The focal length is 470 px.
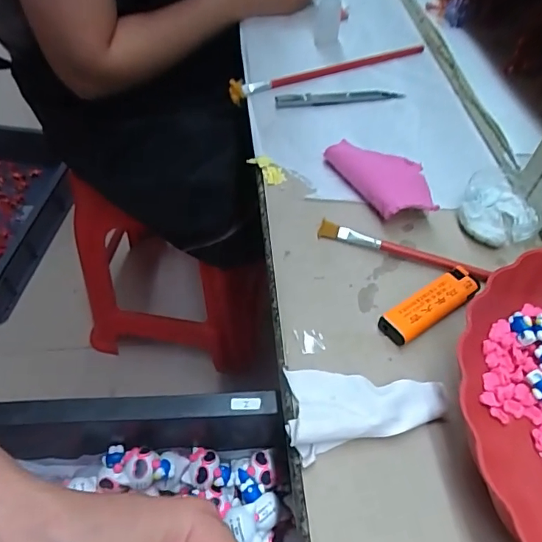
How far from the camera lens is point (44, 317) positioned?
1196mm

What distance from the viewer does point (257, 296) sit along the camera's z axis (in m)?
0.918

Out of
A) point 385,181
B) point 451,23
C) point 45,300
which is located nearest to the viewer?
point 385,181

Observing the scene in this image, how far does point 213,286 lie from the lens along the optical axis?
2.991 feet

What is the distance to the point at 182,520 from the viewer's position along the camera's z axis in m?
0.194

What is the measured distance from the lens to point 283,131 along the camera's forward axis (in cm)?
46.1

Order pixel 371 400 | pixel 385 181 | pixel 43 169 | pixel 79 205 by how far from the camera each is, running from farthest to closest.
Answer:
pixel 43 169
pixel 79 205
pixel 385 181
pixel 371 400

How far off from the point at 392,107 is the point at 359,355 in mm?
305

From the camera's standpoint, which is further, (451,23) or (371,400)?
(451,23)

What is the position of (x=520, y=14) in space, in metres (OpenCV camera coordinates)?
(0.292, -0.301, 0.550)

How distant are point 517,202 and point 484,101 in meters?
0.137

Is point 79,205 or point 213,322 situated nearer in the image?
point 79,205

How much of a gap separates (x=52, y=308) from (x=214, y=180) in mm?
741

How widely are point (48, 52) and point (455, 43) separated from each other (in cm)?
46.8

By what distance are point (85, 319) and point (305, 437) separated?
103.7cm

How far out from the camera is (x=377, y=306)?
333 mm

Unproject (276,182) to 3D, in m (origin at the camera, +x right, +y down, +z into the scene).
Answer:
(0.005, -0.075, 0.400)

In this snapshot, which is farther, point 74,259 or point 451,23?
point 74,259

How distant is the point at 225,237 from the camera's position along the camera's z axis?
2.230 ft

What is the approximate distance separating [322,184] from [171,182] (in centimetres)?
33.2

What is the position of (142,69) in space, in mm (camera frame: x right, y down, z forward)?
(-156, -244, 568)

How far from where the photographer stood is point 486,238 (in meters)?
0.367

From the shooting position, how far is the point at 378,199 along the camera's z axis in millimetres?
378
